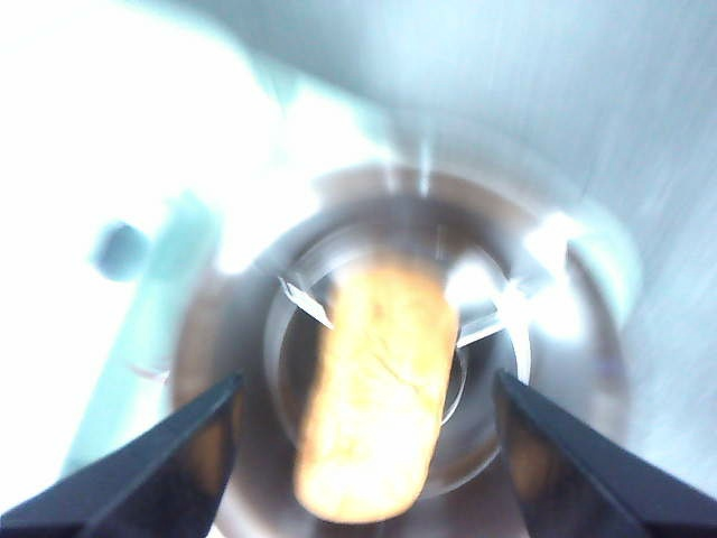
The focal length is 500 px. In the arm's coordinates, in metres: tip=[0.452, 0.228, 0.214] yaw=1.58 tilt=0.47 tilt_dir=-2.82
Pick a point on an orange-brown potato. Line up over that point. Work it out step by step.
Orange-brown potato: pixel (376, 387)
Spot straight below the gripper: (390, 367)
Error right in the image ~ -0.005 m
Error up in the image ~ -0.007 m
Image right, in the arm's axes = (cos(yaw), sin(yaw)) = (cos(1.58), sin(1.58)) = (-0.009, 1.000)
Image up, in the arm's axes = (-sin(yaw), cos(yaw)) = (-1.000, -0.009)
Move = error right * image right + error up * image up = -0.005 * (-0.009, 1.000) + (-0.007) * (-1.000, -0.009) = (0.007, -0.005) m
New position = tip + move = (0.452, 0.228) + (0.007, -0.005) = (0.459, 0.223) m
Length of the move = sqrt(0.007**2 + (-0.005)**2) = 0.009 m
Already lined up (within 0.02 m)? 0.009 < 0.02, so yes
